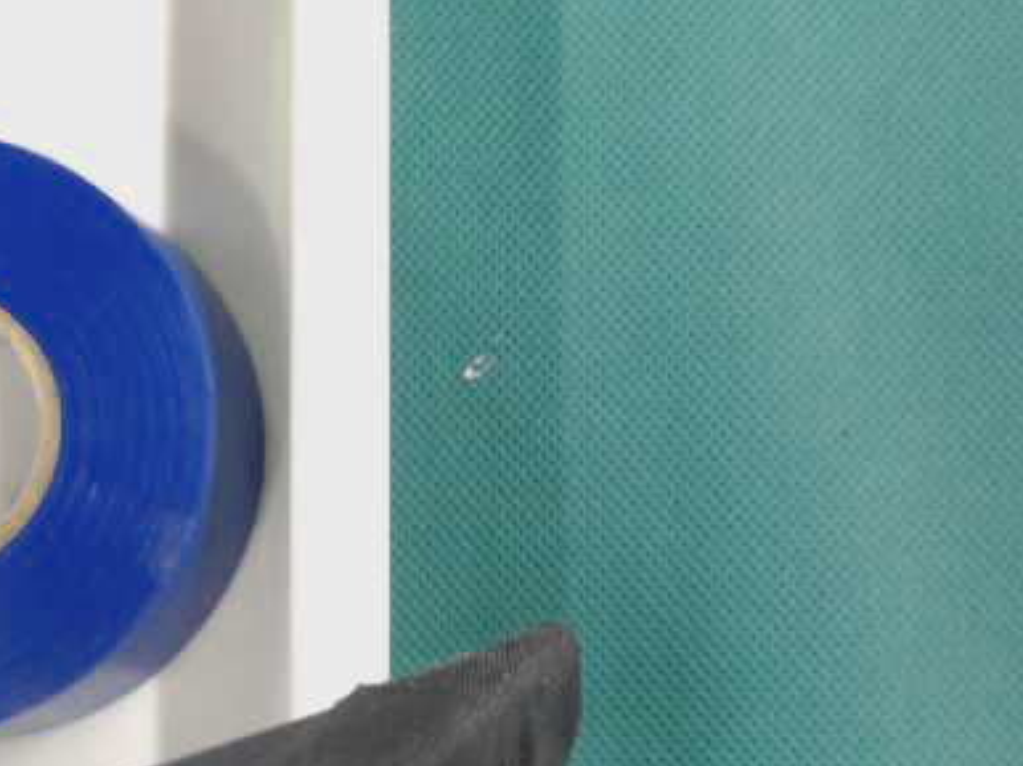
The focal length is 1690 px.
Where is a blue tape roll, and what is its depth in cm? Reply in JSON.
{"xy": [112, 568], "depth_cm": 20.4}
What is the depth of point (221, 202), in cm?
22.8
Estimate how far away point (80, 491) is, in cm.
20.5
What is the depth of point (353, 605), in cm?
18.2
